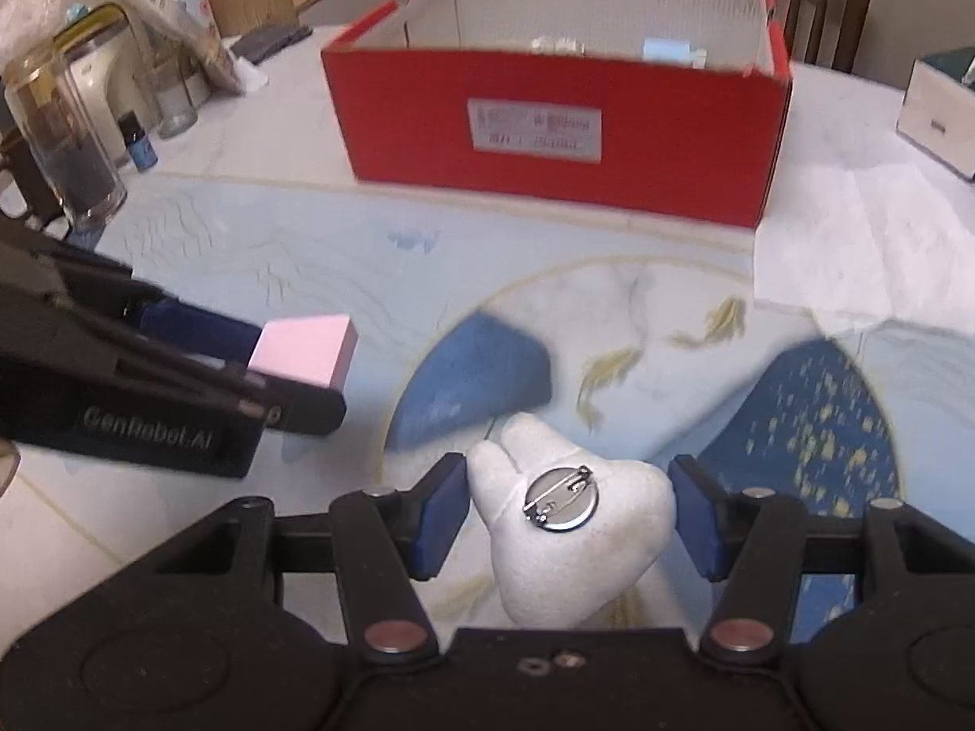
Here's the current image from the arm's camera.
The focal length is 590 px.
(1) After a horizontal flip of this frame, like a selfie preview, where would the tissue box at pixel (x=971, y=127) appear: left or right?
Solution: left
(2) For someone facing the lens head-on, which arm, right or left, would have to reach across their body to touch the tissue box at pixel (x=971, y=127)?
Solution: right
